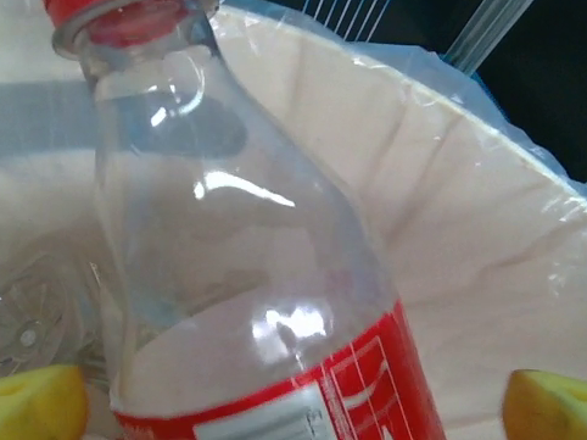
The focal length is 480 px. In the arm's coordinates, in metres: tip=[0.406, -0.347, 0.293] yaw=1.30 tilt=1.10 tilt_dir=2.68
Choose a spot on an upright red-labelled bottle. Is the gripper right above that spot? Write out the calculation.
Upright red-labelled bottle: at (263, 332)
Where the gripper would land: (292, 394)
Offset right in the image ~ -0.011 m
Offset up in the image ~ 0.005 m
Image right, in the arm's axes = (cos(yaw), sin(yaw)) = (cos(1.30), sin(1.30)) = (0.267, 0.964)
Image up, in the arm's axes = (-sin(yaw), cos(yaw)) = (-0.964, 0.267)
Move = offset right * image right + offset up * image up = -0.011 * (0.267, 0.964) + 0.005 * (-0.964, 0.267) = (-0.008, -0.009) m
Target = tip + move = (0.406, -0.347) + (-0.008, -0.009) = (0.398, -0.356) m
Length of the move = sqrt((-0.008)**2 + (-0.009)**2) = 0.012 m
Lined up (within 0.02 m)? 0.012 < 0.02, so yes
